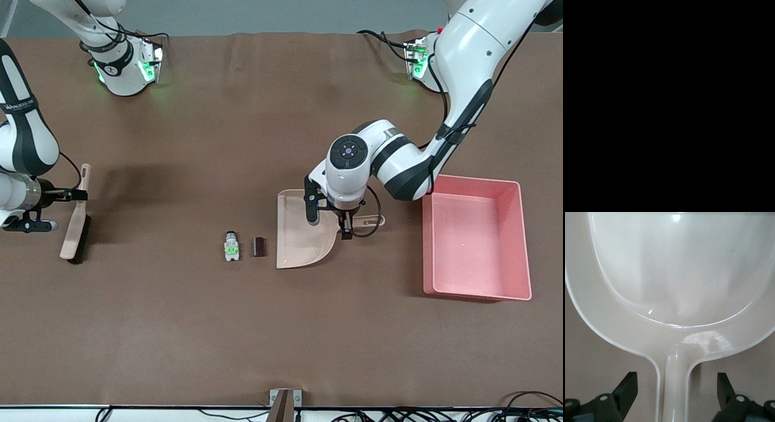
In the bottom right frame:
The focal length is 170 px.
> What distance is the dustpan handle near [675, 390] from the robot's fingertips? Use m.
0.02m
